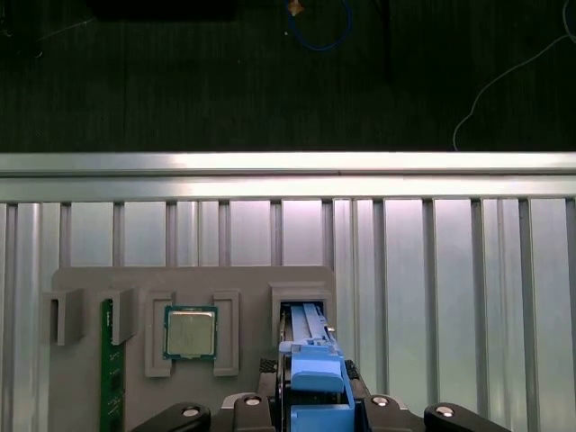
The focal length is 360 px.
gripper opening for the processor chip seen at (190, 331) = 3.6 centimetres
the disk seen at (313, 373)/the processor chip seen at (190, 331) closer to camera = The disk
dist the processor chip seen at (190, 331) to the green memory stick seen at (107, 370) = 5.8 centimetres
